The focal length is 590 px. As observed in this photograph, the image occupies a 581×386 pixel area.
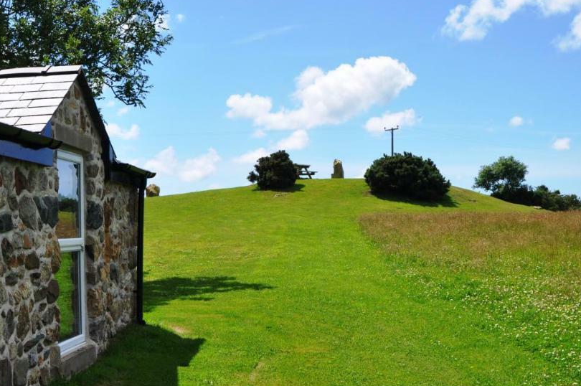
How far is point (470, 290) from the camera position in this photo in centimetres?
1532

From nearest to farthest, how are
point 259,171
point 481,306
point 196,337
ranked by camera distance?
1. point 196,337
2. point 481,306
3. point 259,171

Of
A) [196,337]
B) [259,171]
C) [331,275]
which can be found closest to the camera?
[196,337]

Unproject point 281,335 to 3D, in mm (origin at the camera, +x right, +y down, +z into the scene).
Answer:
(-179, 2953, 12170)

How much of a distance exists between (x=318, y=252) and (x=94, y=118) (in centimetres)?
1613

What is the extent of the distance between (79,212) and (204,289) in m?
9.62

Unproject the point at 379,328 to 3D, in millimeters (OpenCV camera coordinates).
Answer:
(1968, 2991, 12825)

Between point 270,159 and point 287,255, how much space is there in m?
25.1

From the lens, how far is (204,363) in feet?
32.2

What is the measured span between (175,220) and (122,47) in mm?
17942

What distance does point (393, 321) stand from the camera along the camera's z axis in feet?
44.1

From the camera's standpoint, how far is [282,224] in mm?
33398

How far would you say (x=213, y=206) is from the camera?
137 feet

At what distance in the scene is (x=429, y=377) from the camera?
9648 millimetres

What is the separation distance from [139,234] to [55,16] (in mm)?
10016

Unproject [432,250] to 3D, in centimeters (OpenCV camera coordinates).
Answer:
(518, 210, 2115)

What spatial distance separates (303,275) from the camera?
19.9m

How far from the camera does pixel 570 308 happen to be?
1236 centimetres

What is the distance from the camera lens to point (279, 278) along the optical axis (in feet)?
63.9

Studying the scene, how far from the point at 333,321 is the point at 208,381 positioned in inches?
207

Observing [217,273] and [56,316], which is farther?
[217,273]

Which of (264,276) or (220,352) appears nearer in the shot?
(220,352)
